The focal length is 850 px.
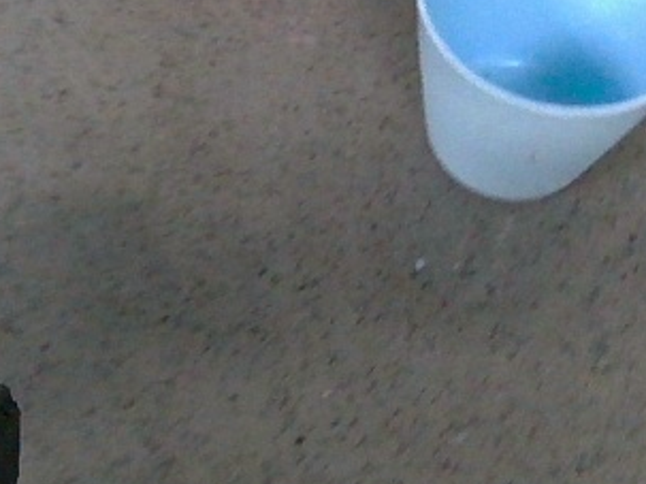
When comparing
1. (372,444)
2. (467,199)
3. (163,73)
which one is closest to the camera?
(372,444)

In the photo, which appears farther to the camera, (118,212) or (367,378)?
(118,212)

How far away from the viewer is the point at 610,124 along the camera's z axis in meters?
0.214

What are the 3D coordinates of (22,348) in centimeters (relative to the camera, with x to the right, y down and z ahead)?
(-9.6, 3.4, 27.0)

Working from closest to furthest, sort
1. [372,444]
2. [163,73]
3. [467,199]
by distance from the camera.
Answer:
1. [372,444]
2. [467,199]
3. [163,73]

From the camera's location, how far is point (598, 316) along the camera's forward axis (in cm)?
27.2

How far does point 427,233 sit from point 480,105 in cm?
7.2

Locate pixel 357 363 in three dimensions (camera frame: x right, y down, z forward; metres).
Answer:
(0.010, 0.038, 0.267)

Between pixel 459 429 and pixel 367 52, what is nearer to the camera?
pixel 459 429

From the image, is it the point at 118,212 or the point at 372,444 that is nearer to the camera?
the point at 372,444

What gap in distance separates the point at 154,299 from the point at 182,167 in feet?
0.158

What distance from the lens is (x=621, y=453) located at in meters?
0.256

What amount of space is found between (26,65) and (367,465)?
189mm

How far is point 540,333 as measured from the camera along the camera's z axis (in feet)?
0.886

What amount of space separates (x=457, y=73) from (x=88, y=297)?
0.463 feet

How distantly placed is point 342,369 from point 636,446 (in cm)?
9.1

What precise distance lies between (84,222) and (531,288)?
0.492ft

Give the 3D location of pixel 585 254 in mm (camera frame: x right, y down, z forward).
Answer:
(85, 4, 279)

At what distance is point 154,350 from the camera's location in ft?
0.884

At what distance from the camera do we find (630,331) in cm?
27.0

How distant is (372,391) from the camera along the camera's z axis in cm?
26.4

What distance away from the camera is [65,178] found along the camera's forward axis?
0.292 meters

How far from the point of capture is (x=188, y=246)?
28.2 centimetres
